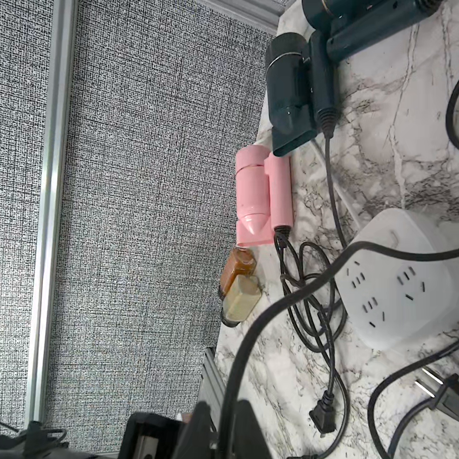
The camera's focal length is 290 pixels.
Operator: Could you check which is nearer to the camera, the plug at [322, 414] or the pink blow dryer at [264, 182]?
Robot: Going with the plug.
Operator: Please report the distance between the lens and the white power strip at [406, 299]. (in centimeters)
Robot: That's 23.4 centimeters.
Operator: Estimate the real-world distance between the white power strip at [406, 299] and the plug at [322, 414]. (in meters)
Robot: That's roughly 0.166 meters.
